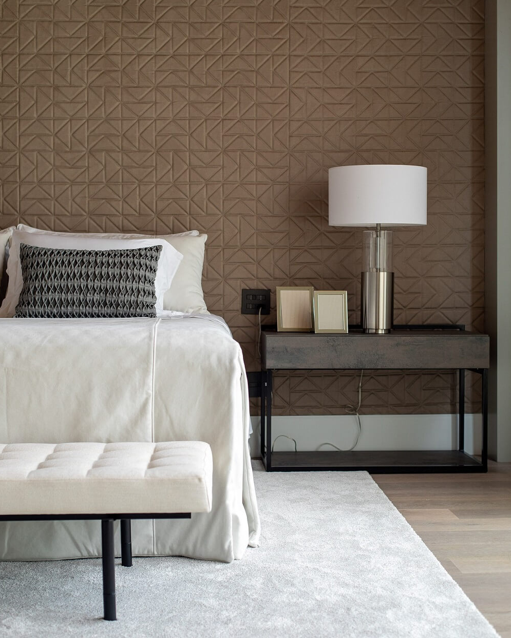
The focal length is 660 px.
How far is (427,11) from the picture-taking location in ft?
11.5

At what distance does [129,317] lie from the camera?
271 centimetres

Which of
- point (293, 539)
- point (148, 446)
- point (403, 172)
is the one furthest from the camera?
point (403, 172)

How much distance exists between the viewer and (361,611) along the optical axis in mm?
1713

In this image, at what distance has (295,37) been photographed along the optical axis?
3.48m

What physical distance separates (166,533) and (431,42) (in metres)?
2.86

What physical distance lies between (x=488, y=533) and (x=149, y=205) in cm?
227

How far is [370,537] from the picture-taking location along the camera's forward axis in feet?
7.39

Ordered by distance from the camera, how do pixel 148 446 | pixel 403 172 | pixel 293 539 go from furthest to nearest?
pixel 403 172 > pixel 293 539 > pixel 148 446

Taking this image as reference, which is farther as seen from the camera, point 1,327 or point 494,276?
point 494,276

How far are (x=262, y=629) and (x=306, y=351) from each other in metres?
1.58

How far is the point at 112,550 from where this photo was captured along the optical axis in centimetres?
165

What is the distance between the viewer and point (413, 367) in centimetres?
307

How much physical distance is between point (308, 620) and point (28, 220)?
102 inches

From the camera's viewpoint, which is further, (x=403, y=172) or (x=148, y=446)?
(x=403, y=172)

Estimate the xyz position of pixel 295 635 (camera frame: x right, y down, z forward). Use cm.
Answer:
(10, 77, 160)

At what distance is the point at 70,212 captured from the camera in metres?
3.49

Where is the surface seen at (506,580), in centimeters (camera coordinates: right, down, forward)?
(73, 76, 192)

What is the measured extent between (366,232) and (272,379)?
2.89 feet

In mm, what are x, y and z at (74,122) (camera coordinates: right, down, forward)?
(-948, -1030, 3462)

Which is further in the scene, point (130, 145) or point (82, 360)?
point (130, 145)

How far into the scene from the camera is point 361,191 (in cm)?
310

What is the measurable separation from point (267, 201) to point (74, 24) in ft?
4.45
